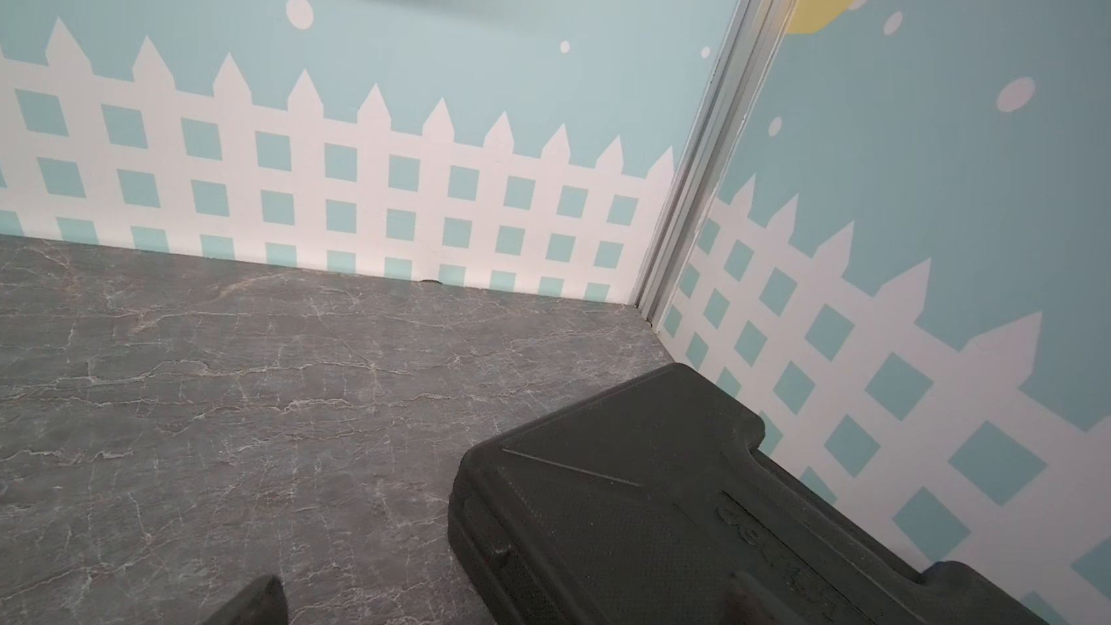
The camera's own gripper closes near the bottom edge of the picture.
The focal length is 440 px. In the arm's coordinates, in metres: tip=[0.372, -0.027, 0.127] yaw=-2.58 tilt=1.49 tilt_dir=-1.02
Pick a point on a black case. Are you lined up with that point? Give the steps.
Black case: at (739, 524)
Where the gripper would land, going straight down: below the picture
Error right in the picture ≈ 0.118 m
Error up in the picture ≈ 0.084 m
Picture right, in the arm's axes = (cos(yaw), sin(yaw)) = (cos(-2.58), sin(-2.58)) = (-0.846, -0.533)
Picture up, in the arm's axes = (-sin(yaw), cos(yaw)) = (0.533, -0.846)
Move = error right * picture right + error up * picture up = 0.118 * (-0.846, -0.533) + 0.084 * (0.533, -0.846) = (-0.055, -0.134) m
New position = tip + move = (0.372, -0.027) + (-0.055, -0.134) = (0.317, -0.161) m
Length of the move = sqrt((-0.055)^2 + (-0.134)^2) = 0.145 m
Lined up (within 0.02 m)? 0.145 >= 0.02, so no
